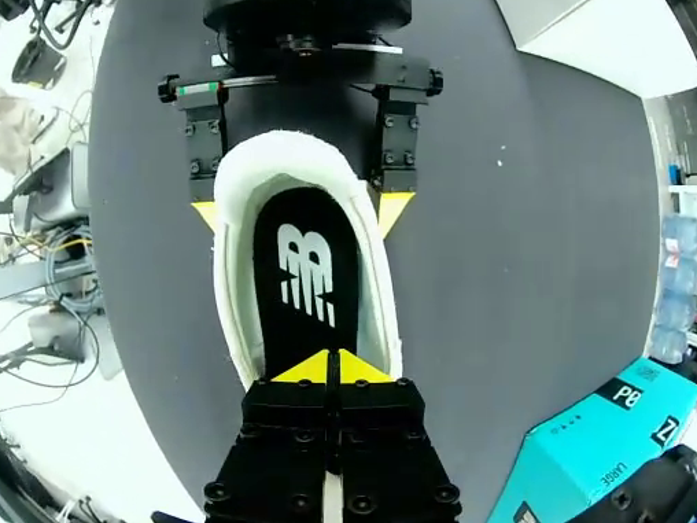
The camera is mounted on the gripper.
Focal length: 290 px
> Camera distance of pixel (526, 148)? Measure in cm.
20.2cm.
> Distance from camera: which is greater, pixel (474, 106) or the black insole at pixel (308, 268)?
Pixel (474, 106).
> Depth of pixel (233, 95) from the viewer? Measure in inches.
6.9in.
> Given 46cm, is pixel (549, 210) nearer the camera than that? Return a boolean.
True
